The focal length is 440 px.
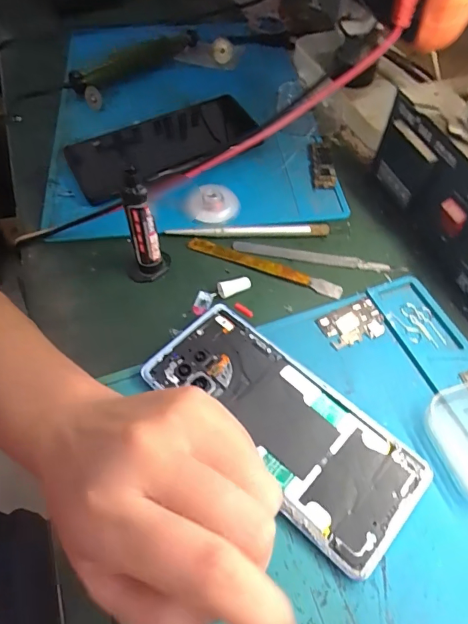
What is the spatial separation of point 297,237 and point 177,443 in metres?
0.23

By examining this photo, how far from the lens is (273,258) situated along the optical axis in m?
0.34

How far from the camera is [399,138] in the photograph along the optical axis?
1.063ft

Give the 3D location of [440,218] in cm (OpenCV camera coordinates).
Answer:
(14.2, -6.5, 30.4)

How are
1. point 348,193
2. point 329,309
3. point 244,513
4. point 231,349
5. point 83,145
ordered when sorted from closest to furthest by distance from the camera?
1. point 244,513
2. point 231,349
3. point 329,309
4. point 348,193
5. point 83,145

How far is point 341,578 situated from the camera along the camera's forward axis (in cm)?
21.7

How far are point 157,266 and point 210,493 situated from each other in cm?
20.4

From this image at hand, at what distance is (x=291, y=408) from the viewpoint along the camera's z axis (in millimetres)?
258

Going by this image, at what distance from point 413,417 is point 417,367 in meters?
0.04

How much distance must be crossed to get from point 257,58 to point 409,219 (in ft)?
0.98

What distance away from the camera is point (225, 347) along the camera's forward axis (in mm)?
282

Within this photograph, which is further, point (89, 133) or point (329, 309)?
point (89, 133)

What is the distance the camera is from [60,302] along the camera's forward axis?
31.3cm

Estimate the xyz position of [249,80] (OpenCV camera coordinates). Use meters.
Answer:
(0.018, -0.272, 0.518)

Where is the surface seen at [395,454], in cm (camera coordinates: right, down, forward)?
(9.0, 7.9, 24.4)

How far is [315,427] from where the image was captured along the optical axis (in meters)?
0.25

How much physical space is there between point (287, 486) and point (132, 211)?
18.3 centimetres

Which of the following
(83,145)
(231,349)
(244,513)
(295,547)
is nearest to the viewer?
(244,513)

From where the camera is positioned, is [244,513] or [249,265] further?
[249,265]

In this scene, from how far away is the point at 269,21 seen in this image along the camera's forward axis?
0.54 m

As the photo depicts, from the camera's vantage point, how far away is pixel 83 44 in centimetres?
52.8

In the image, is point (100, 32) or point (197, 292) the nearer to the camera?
point (197, 292)

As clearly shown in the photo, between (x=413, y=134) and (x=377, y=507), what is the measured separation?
245 millimetres
